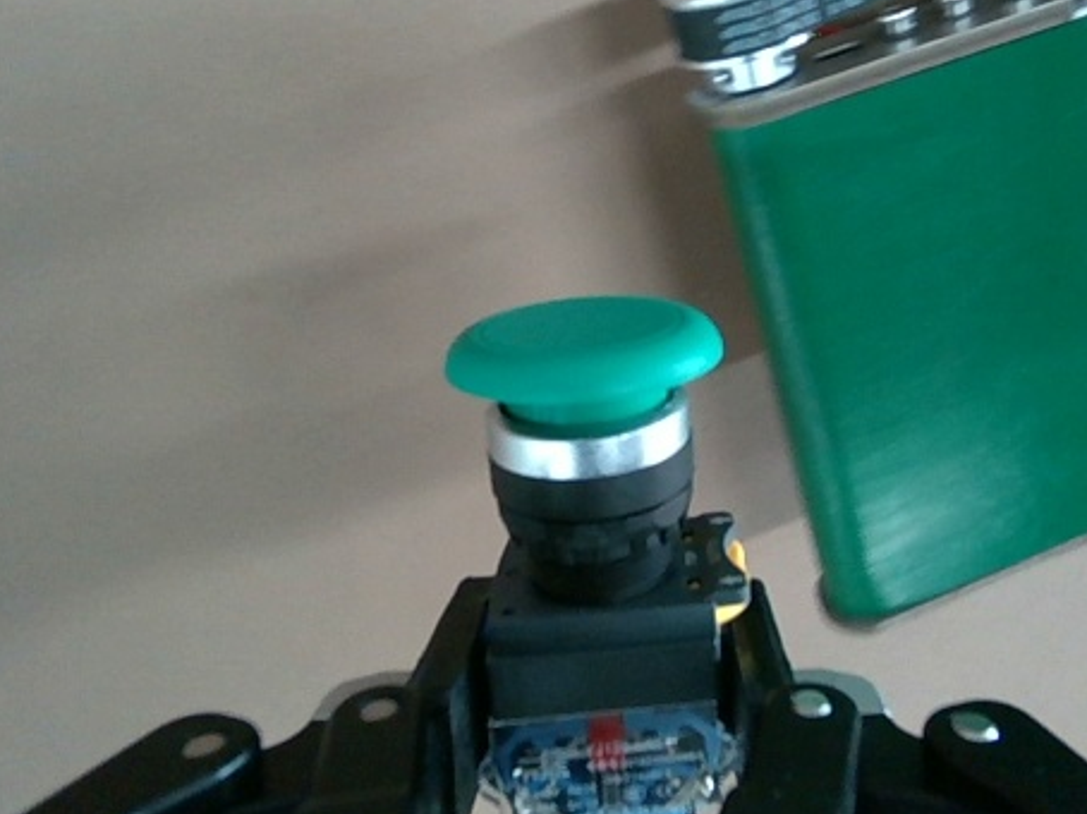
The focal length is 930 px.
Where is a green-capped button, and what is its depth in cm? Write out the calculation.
Pixel: (594, 362)
Edges: (446, 362), (717, 362)
Size in pixels = 717 - 446 = 271 px
Actual size: about 3.8 cm
Depth = focal length * actual size / size in pixels = 930 * 3.8 / 271 = 13.0 cm
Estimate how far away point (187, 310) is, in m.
0.239
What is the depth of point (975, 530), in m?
0.251
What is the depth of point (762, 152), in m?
0.192
